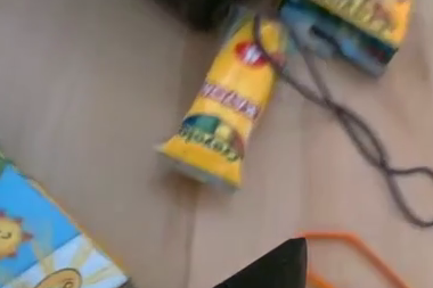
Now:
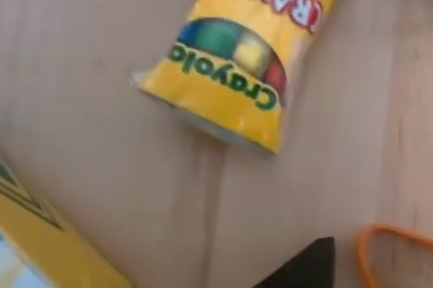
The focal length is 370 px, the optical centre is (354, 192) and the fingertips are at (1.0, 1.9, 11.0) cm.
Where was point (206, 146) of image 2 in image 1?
[185, 195]
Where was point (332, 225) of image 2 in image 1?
[272, 238]
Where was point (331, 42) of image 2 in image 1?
[261, 128]
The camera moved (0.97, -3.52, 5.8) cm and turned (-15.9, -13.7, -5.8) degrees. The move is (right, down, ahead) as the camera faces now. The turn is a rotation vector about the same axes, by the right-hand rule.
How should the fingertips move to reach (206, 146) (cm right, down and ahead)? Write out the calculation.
Match in image 1: (185, 195)
Lens distortion: small
Corrected for the turn = (185, 195) rotated by (15.9, 13.7, 5.8) degrees = (284, 81)
Shift in x = 284 − 206 = 78 px
Pixels from centre = 284 − 354 = -70 px
Depth = (focal length × move right − pixels from centre × move ahead) ÷ shift = (370 × 0.97 − (-70) × 5.8) ÷ 78 = (358.9 − (-406)) ÷ 78 = 764.9 ÷ 78 = 9.8 cm
Right of the camera = (x − centre x) × depth ÷ focal length = (206 − 354) × 9.8 ÷ 370 = -3.9 cm
Down from the camera = (y − centre y) × depth ÷ focal length = (146 − 192) × 9.8 ÷ 370 = -1.2 cm
Offset = (right, down, depth) − fingertips = (-3.9, -1.2, 9.8) − (1.0, 1.9, 11.0) = (-4.9, -3.1, -1.2) cm
If I closed now, would that point be between the fingertips? no
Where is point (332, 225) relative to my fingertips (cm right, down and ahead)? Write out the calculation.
Match in image 1: (272, 238)
Lens distortion: small
Corrected for the turn = (272, 238) rotated by (15.9, 13.7, 5.8) degrees = (363, 131)
Shift in y = 131 − 225 = -94 px
Pixels from centre = 131 − 192 = -61 px
Depth = (focal length × move down − pixels from centre × move ahead) ÷ shift = (370 × (-3.52) − (-61) × 5.8) ÷ (-94) = (-1302.4 − (-353.8)) ÷ (-94) = -948.6 ÷ (-94) = 10.1 cm
Right of the camera = (x − centre x) × depth ÷ focal length = (332 − 354) × 10.1 ÷ 370 = -0.6 cm
Down from the camera = (y − centre y) × depth ÷ focal length = (225 − 192) × 10.1 ÷ 370 = 0.9 cm
Offset = (right, down, depth) − fingertips = (-0.6, 0.9, 10.1) − (1.0, 1.9, 11.0) = (-1.6, -1.0, -0.9) cm
If I closed now, would that point be between the fingertips? maybe
